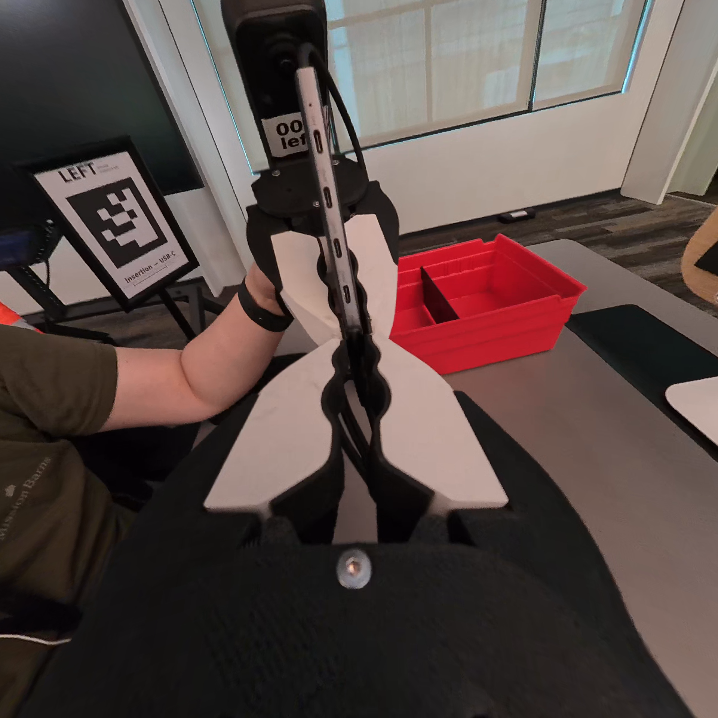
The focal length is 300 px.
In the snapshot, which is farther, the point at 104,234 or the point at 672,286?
the point at 672,286

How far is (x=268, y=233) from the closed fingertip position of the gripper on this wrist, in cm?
9.4

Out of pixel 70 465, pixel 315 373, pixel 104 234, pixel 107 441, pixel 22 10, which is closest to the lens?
pixel 315 373

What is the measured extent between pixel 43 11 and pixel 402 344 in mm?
1468

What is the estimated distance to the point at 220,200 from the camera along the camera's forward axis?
7.004ft

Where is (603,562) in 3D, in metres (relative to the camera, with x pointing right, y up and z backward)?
(0.044, -0.037, -0.055)

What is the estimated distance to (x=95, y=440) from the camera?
0.510m

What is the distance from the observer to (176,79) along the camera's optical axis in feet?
6.202

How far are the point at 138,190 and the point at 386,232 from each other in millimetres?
815

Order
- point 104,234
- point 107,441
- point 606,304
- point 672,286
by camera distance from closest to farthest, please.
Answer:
point 606,304, point 107,441, point 104,234, point 672,286

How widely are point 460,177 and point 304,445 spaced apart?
120.77 inches

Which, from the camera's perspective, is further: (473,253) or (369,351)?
(473,253)

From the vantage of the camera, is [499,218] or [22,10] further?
[499,218]

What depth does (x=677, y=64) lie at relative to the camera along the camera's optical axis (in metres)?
2.125

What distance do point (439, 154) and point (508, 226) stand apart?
85.0 centimetres

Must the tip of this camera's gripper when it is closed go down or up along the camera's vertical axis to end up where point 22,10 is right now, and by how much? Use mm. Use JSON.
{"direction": "up", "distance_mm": 997}

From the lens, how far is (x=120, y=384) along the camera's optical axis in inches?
13.94

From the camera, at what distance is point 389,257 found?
17.2 cm

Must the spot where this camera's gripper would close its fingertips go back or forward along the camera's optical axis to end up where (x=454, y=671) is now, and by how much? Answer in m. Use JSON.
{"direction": "back", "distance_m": 0.105}

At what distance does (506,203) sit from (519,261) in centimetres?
278.6

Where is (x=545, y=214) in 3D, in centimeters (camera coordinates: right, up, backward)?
(168.6, 131.1, -272.5)

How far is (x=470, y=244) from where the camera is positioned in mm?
523

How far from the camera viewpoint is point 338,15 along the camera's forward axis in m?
1.993

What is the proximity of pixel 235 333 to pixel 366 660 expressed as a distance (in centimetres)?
34.4

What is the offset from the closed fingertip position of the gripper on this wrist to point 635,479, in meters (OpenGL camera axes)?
(0.267, -0.123, -0.145)

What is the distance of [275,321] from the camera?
32.5cm

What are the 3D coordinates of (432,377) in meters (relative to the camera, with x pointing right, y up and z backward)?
(0.025, -0.006, -0.102)
